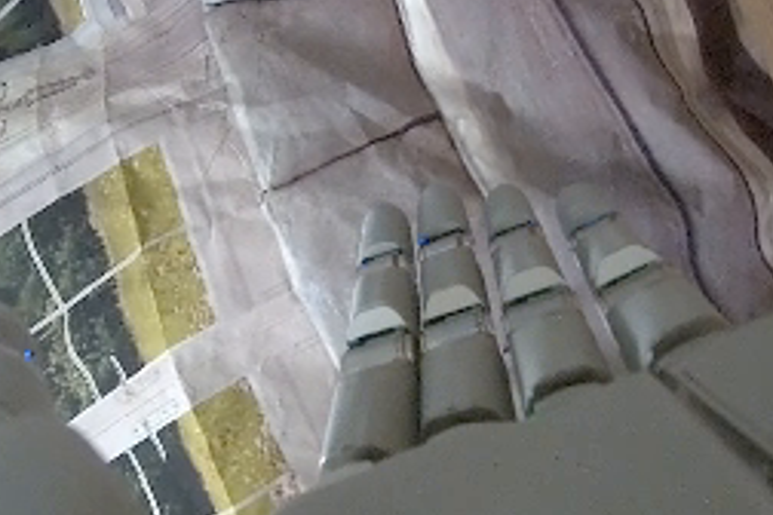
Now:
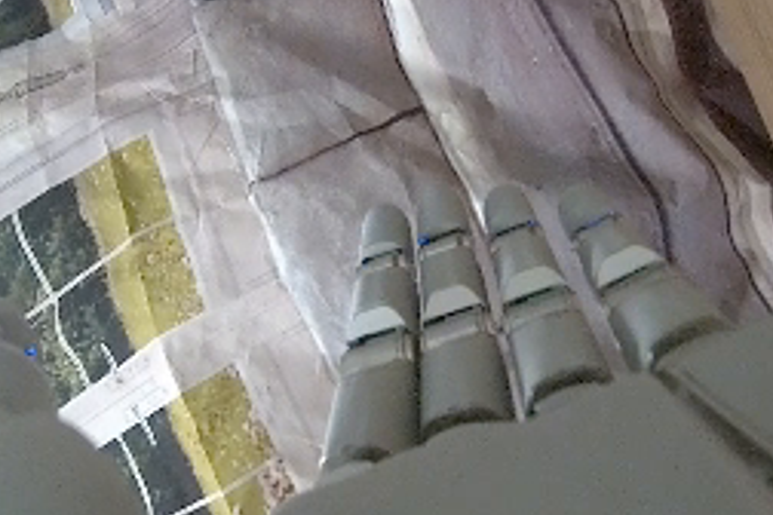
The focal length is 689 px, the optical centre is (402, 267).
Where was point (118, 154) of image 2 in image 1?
[128, 163]
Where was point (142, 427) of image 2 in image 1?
[152, 441]
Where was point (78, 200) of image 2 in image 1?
[87, 209]
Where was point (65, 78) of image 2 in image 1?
[77, 84]
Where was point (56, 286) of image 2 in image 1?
[66, 297]
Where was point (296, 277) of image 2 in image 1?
[309, 288]
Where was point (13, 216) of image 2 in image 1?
[23, 225]
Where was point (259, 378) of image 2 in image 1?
[271, 392]
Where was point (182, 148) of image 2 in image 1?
[193, 156]
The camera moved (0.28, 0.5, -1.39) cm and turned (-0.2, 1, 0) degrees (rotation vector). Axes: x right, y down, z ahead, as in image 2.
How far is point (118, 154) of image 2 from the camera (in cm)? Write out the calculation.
In image 1: (128, 163)
Lens distortion: small, but non-square pixels can throw off triangulation
Estimated depth ~ 54.8 cm
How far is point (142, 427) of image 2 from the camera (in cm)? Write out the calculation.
In image 1: (152, 441)
Lens distortion: small, but non-square pixels can throw off triangulation
Estimated depth ~ 52.4 cm
